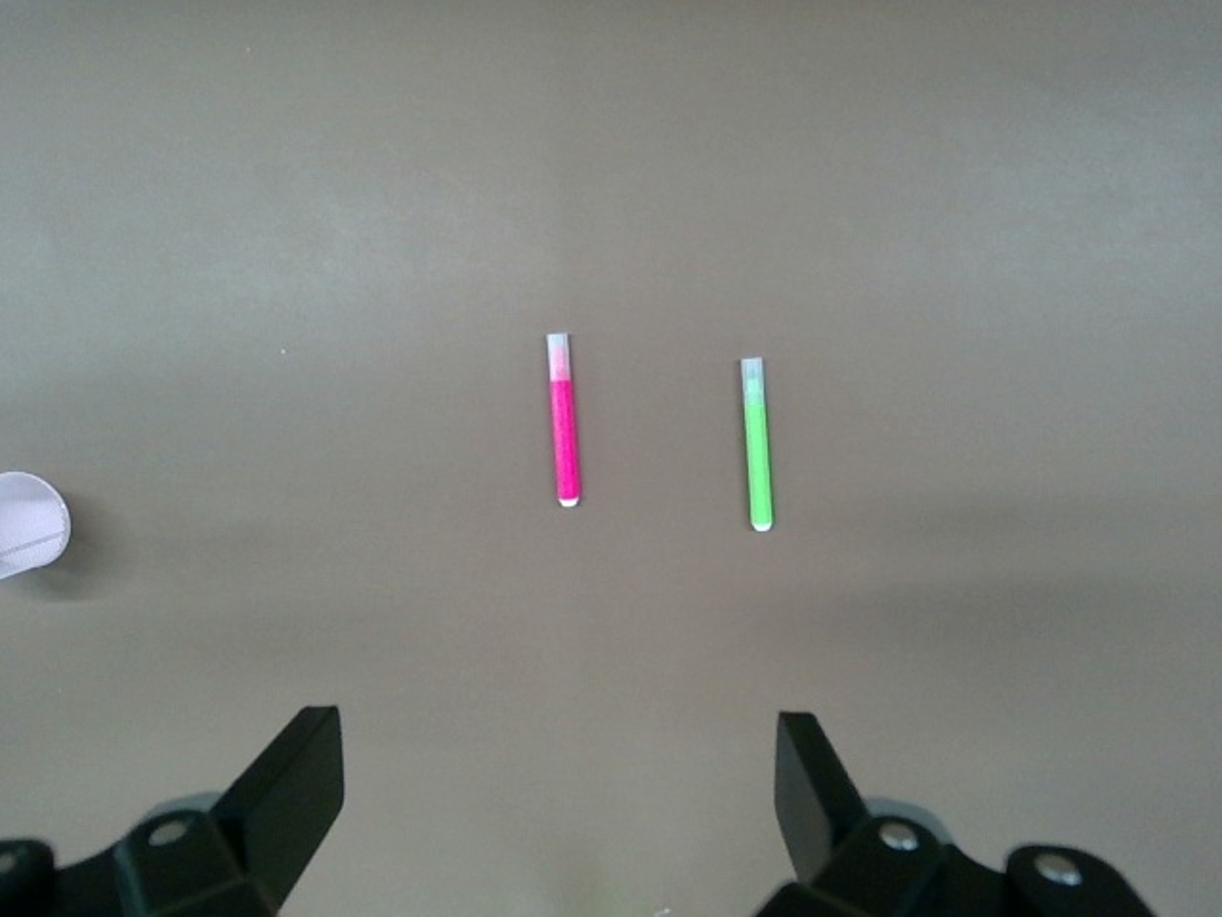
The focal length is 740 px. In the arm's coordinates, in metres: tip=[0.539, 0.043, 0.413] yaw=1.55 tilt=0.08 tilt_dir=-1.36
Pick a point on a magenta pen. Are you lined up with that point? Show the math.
Magenta pen: at (562, 426)
Spot straight below the gripper: (636, 466)
Error right in the image ≈ -0.058 m
Error up in the image ≈ 0.032 m
Image right, in the arm's axes = (cos(yaw), sin(yaw)) = (cos(1.55), sin(1.55)) = (0.021, 1.000)
Image up, in the arm's axes = (-sin(yaw), cos(yaw)) = (-1.000, 0.021)
Move = error right × image right + error up × image up = -0.058 × (0.021, 1.000) + 0.032 × (-1.000, 0.021) = (-0.033, -0.057) m
New position = tip + move = (0.539, 0.043) + (-0.033, -0.057) = (0.506, -0.014) m
Length of the move = √((-0.033)² + (-0.057)²) = 0.066 m
Lined up (within 0.02 m)? 0.066 ≥ 0.02, so no
